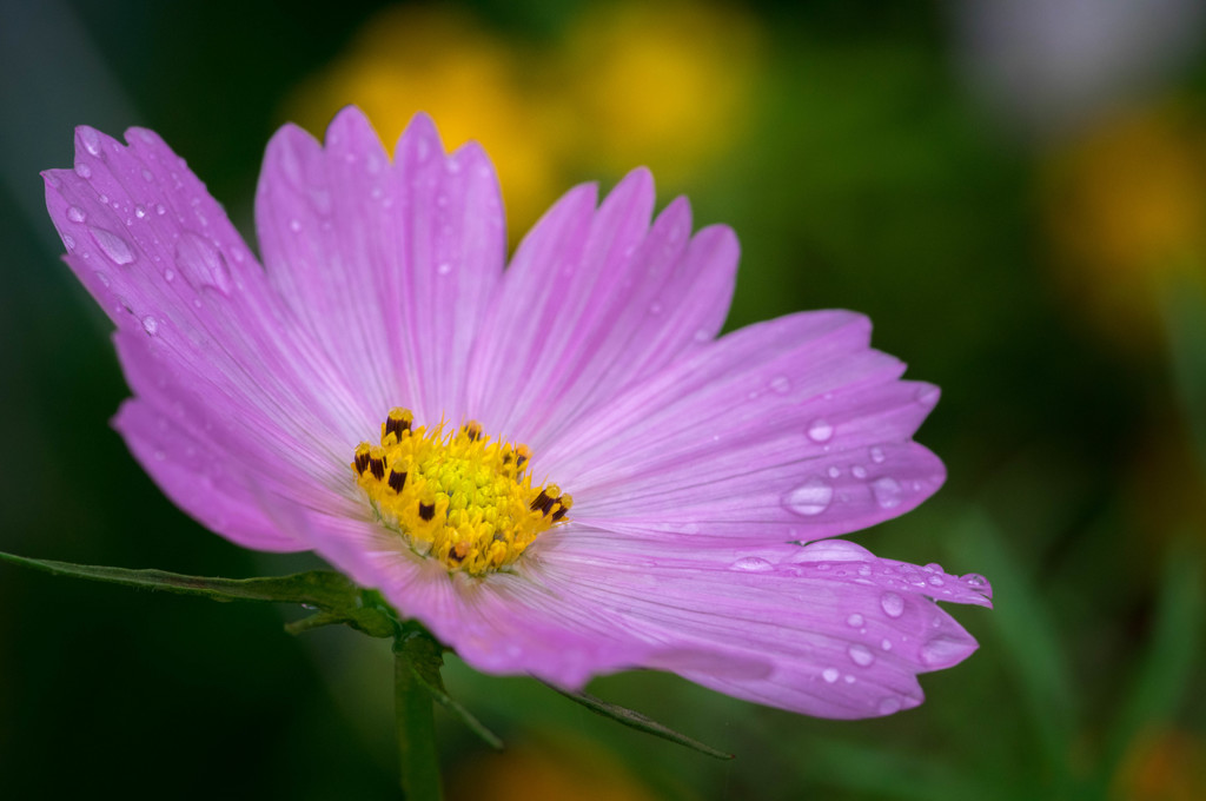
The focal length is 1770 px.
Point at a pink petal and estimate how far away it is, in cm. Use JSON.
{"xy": [780, 615], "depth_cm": 11.0}
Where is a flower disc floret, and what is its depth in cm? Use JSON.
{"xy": [457, 492], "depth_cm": 12.5}
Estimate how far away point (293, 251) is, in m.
0.13
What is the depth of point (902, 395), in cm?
12.4
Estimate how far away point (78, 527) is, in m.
0.18
